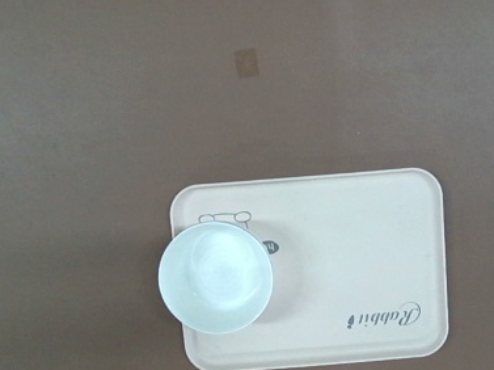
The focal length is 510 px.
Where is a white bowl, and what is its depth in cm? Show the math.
Location: (218, 277)
Opposite edges: (157, 278), (273, 278)
Size in pixels = 273 − 157 = 116 px
Actual size ≈ 11.9 cm
Depth = focal length × actual size / size in pixels = 510 × 11.9 / 116 = 52.3 cm
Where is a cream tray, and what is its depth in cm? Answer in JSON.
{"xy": [391, 244], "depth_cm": 58.0}
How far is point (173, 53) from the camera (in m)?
0.555
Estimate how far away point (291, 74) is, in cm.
55.8
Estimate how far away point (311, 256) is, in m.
0.582
